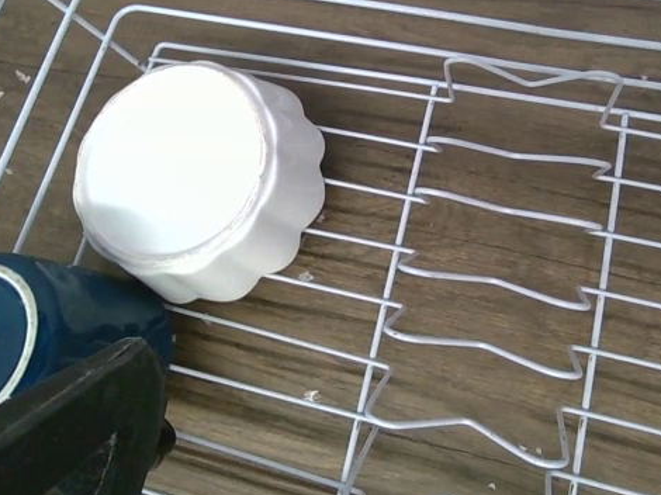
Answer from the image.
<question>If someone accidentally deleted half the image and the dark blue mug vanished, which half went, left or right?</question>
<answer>left</answer>
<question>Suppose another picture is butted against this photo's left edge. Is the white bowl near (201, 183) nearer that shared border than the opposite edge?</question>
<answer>yes</answer>
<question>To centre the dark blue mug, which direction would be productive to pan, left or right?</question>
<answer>left</answer>
